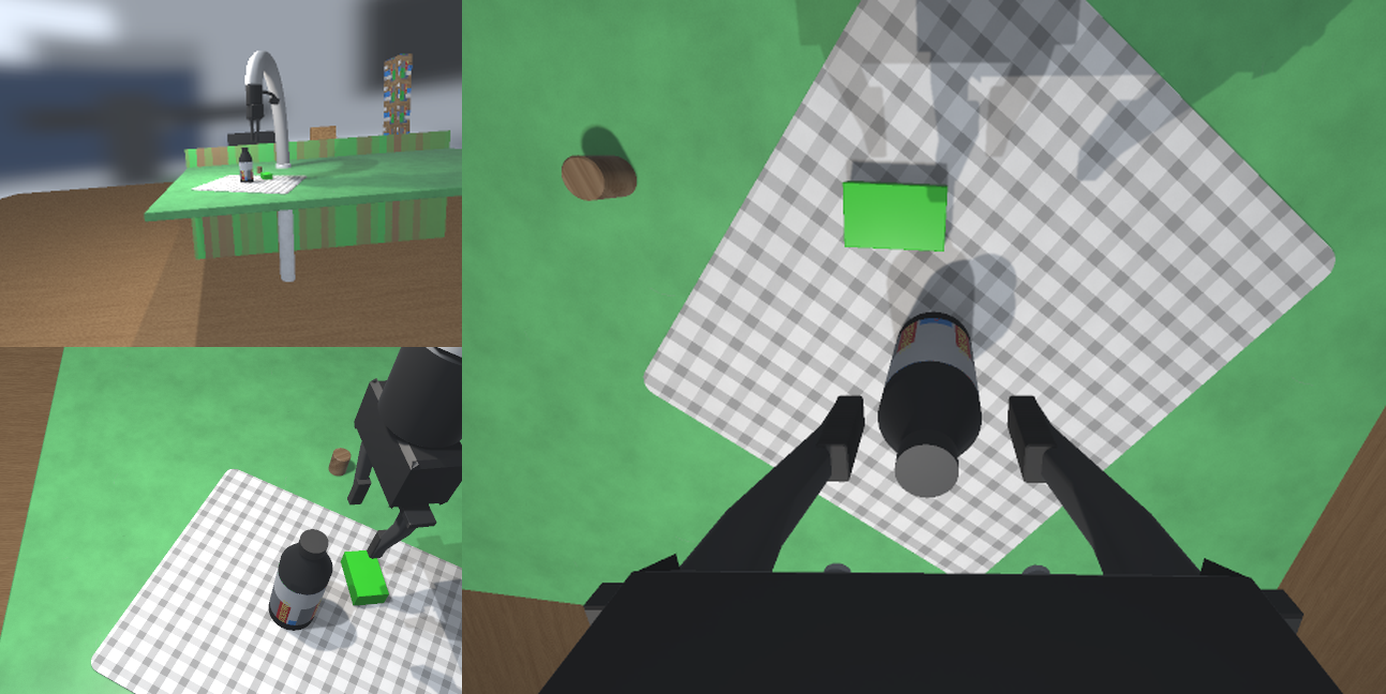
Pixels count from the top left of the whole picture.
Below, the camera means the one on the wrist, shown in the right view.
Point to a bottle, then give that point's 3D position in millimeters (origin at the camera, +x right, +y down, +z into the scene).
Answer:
[930, 404], at (3, 29, 232)

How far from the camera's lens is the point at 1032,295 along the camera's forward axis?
0.335 m

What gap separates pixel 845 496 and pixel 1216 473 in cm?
32.2

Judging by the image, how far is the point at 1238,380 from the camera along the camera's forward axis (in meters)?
0.356

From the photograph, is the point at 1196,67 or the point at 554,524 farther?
the point at 554,524

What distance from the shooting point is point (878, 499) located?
41.1 cm

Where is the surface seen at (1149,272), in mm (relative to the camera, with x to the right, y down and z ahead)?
(160, -53, 325)

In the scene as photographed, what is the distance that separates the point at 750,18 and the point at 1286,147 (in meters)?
0.346

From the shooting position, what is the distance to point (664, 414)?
389 mm

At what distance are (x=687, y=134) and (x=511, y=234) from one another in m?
0.160

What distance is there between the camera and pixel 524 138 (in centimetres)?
31.0

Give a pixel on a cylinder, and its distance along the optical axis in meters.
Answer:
(598, 177), 0.284 meters

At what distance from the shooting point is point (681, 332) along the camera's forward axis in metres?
0.357

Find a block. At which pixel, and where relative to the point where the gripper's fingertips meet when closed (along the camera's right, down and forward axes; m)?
(894,216), offset (-0.023, -0.108, 0.120)

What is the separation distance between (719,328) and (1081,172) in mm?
287

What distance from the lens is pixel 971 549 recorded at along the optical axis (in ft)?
1.409

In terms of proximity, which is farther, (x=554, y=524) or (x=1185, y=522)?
(x=554, y=524)

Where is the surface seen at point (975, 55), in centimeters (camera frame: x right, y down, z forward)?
(3.1, -17.8, 28.0)

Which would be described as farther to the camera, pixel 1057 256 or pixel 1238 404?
pixel 1238 404

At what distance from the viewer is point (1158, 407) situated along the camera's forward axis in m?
0.365
